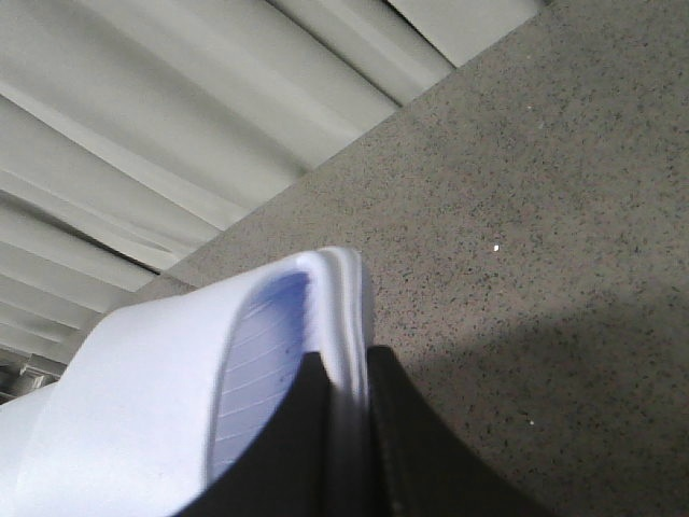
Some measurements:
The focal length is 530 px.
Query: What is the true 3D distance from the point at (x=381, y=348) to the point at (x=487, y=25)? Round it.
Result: 44 cm
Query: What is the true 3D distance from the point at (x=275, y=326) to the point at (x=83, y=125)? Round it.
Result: 58 cm
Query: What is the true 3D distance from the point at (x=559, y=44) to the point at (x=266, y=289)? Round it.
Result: 38 cm
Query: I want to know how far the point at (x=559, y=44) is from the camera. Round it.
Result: 42 cm
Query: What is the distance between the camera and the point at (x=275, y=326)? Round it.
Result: 16 cm
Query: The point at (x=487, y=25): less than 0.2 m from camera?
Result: no
